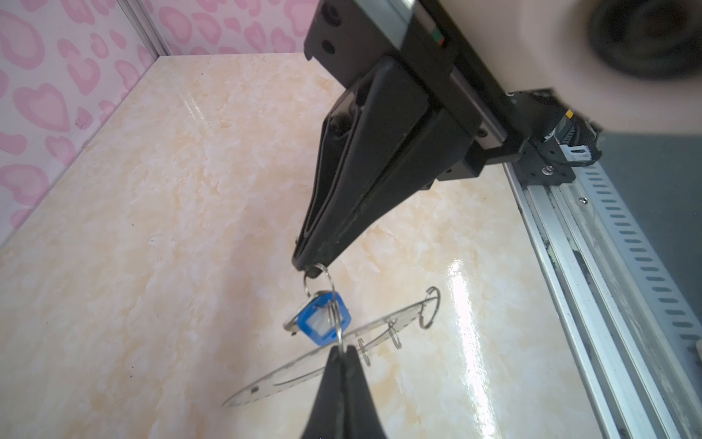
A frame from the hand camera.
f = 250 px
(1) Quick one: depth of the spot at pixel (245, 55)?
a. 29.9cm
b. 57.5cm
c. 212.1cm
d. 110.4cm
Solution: b. 57.5cm
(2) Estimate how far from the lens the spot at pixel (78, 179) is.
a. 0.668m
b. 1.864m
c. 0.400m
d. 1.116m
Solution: c. 0.400m
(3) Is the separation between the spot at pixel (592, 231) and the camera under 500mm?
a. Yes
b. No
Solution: a. Yes
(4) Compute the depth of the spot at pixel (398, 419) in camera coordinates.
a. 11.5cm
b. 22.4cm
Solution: b. 22.4cm
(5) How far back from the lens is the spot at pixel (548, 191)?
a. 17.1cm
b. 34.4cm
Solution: b. 34.4cm
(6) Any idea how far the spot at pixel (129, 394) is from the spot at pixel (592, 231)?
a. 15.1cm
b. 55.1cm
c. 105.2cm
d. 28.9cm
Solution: b. 55.1cm
